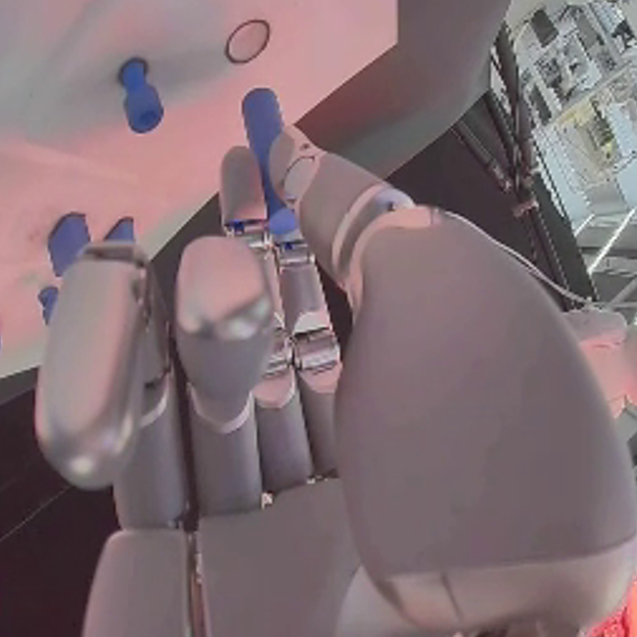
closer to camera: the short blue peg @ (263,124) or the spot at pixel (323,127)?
short blue peg @ (263,124)
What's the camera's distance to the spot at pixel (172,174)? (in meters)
0.185
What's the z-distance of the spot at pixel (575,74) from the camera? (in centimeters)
214.0
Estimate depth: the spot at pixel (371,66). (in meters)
0.218
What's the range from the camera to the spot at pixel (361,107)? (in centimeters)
27.1
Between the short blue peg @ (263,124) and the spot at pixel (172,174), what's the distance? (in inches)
3.5
